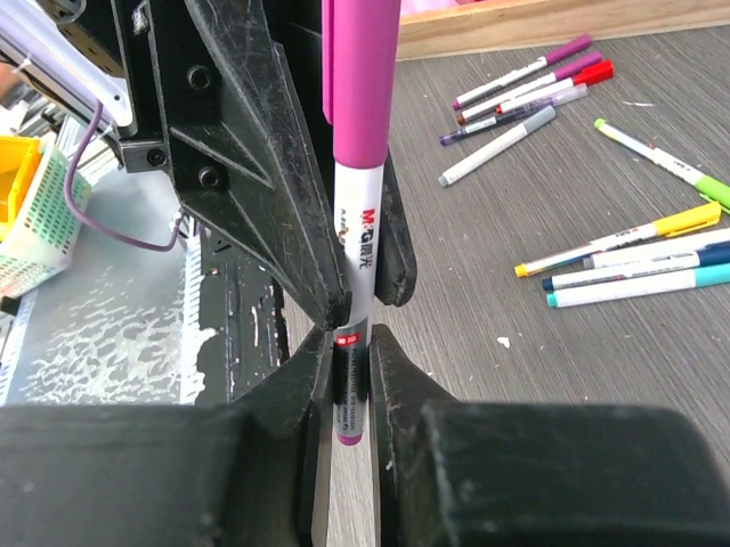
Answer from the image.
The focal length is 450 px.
What is the depth value of the yellow cap at (700, 217)? -> 31 centimetres
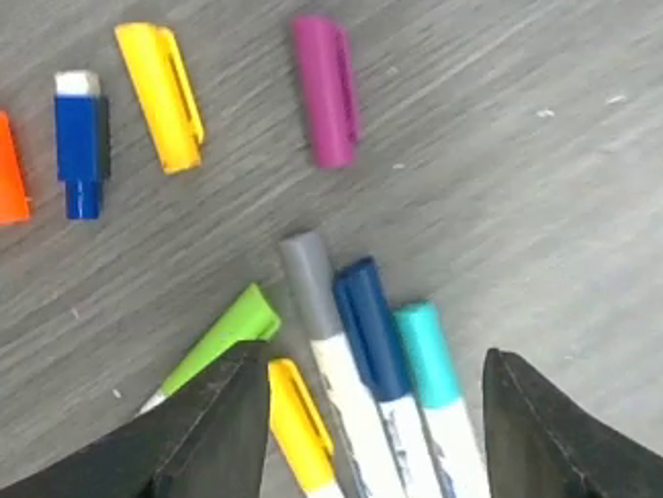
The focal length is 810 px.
What is the depth value of the yellow cap at (150, 50)? -> 22 centimetres
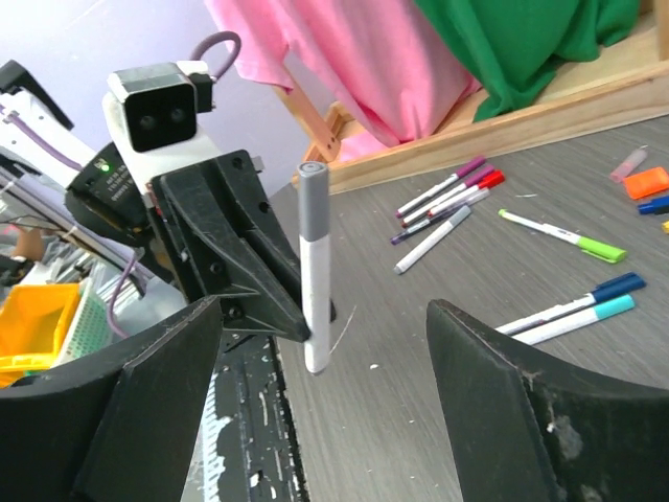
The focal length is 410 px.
What is the depth value of the teal-capped white marker at (621, 303)? -> 35 centimetres
